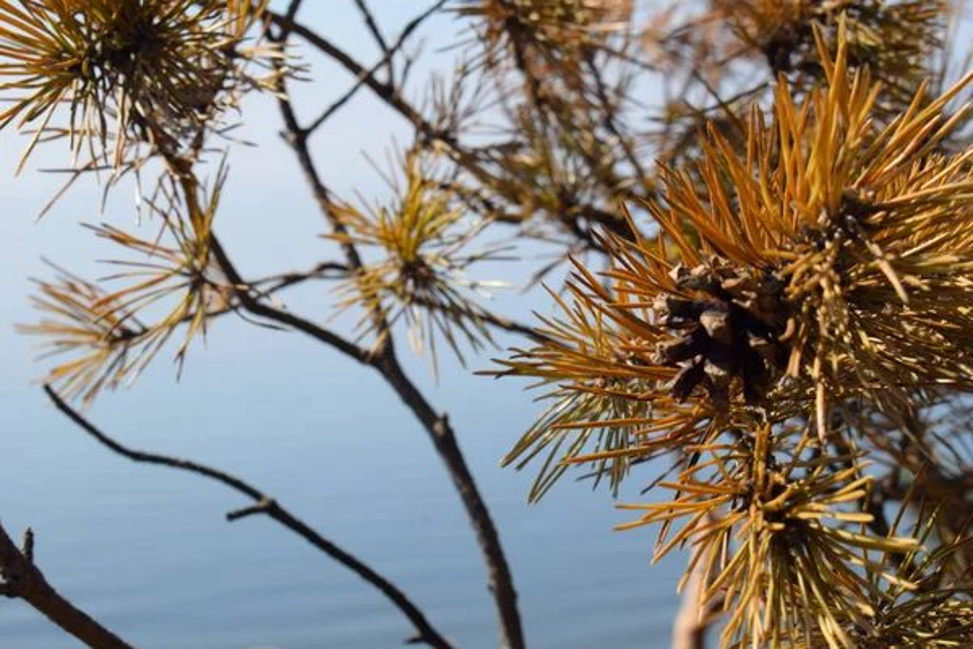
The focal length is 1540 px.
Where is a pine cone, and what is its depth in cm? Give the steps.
Pixel: (722, 331)
Edge pixels: (714, 257), (728, 399)
Apparent size = √((728 − 714)² + (399 − 257)²) = 143 px
True size ≈ 4.2 cm
Depth = focal length × true size / apparent size = 1540 × 4.2 / 143 = 45.2 cm
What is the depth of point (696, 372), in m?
0.454
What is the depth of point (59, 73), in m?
0.590
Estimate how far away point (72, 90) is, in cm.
60.0
